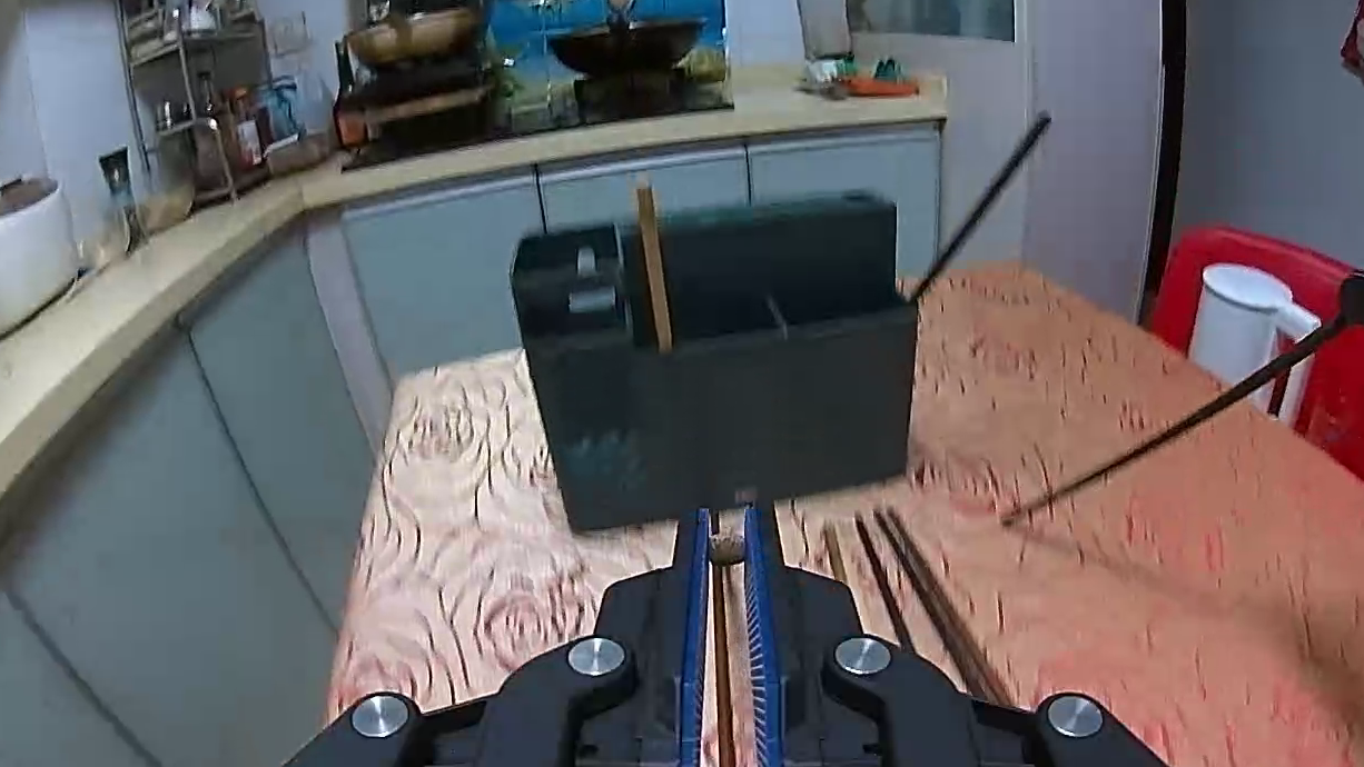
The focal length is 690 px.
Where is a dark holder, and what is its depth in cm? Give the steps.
Position in the image: (719, 377)
Edges: (531, 379), (918, 307)
Span in the image = √((918 - 531)² + (379 - 307)²) = 394 px
True span ≈ 20.9 cm
Depth = focal length × true span / span in the image = 690 × 20.9 / 394 = 36.6 cm
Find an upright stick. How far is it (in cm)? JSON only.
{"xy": [654, 266], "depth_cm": 31.2}
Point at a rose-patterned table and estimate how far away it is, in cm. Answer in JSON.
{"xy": [1219, 510], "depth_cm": 33.8}
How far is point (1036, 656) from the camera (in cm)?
28.1
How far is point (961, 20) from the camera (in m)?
1.073
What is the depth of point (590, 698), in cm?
6.7
